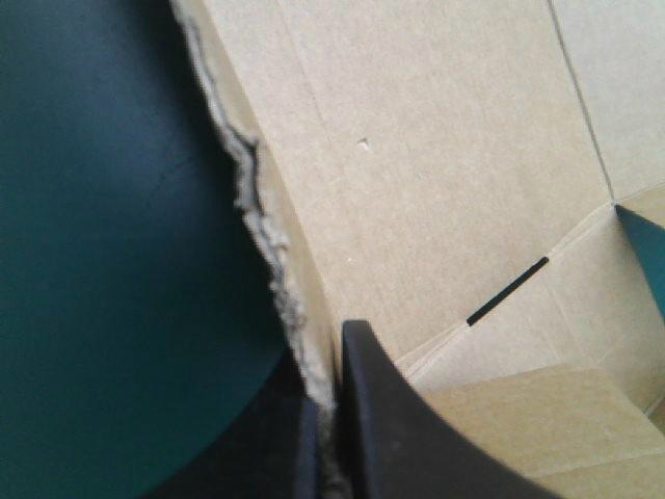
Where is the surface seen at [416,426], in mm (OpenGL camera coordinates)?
(13, -29, -74)

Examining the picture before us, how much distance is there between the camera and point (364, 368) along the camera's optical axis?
0.092 meters

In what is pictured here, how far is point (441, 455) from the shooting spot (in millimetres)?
66

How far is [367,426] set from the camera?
0.075 meters

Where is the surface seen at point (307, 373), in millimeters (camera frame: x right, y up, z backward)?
(-4, -26, -88)

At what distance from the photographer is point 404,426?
7.4 cm

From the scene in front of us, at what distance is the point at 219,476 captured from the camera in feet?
0.206

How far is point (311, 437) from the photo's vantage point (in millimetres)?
73

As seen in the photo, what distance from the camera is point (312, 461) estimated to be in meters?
0.068

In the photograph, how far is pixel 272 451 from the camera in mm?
69

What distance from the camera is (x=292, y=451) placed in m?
0.069

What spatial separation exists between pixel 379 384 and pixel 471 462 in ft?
0.081

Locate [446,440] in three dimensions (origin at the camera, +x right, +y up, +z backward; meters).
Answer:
(0.016, -0.029, -0.070)
